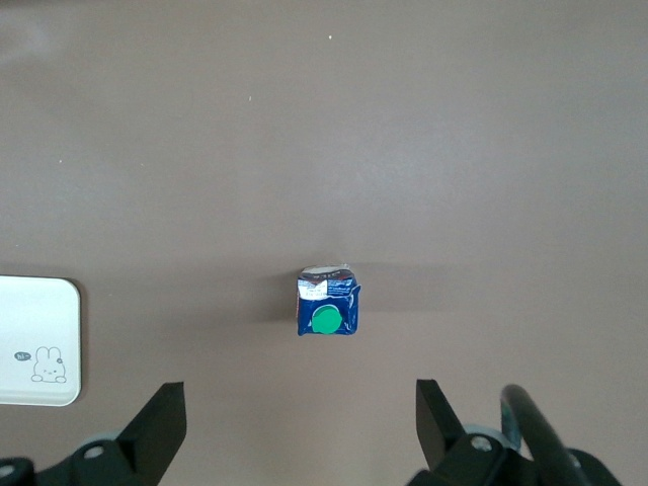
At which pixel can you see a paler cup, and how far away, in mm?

I don't see the paler cup anywhere in the frame.

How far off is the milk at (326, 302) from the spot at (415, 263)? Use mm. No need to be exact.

approx 234 millimeters

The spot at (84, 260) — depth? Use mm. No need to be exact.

That's 641 millimeters.

